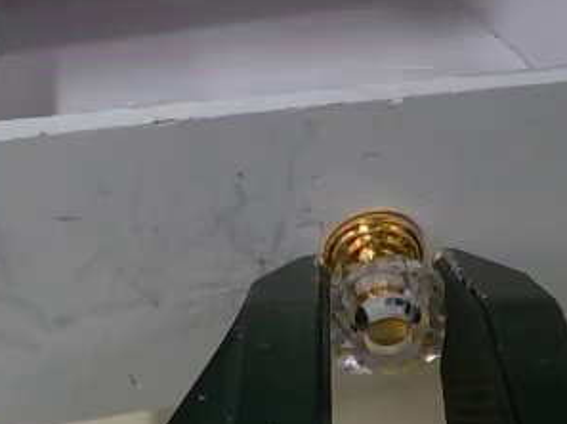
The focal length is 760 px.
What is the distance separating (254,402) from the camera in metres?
0.065

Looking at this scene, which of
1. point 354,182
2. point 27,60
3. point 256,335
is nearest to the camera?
point 256,335

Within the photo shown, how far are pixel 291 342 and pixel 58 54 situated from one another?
15.0cm

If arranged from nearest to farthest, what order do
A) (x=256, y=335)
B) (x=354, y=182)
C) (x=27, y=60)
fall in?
1. (x=256, y=335)
2. (x=354, y=182)
3. (x=27, y=60)

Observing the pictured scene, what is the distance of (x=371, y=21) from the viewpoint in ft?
0.697

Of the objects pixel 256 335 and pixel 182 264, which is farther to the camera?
pixel 182 264

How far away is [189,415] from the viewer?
0.069 metres

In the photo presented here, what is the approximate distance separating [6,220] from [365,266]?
45 mm

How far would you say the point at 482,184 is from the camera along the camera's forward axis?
102 mm

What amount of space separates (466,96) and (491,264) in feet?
0.070

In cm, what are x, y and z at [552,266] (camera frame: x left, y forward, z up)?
(-4.1, 11.4, -0.8)

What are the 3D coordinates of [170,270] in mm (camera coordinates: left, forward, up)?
(15, 102, -8)

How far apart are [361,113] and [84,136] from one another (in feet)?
0.109

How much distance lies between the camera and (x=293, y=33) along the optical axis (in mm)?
207

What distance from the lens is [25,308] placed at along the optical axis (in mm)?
102

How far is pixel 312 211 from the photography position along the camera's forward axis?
100mm

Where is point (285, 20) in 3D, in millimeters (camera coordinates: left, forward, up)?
(-1, 215, 55)

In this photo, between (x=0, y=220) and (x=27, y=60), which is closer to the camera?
(x=0, y=220)

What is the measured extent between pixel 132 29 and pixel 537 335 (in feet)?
0.550

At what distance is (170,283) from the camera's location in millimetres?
104

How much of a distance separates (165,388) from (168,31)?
123 mm

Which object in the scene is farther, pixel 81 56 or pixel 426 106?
pixel 81 56

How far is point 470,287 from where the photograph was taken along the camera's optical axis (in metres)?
0.084
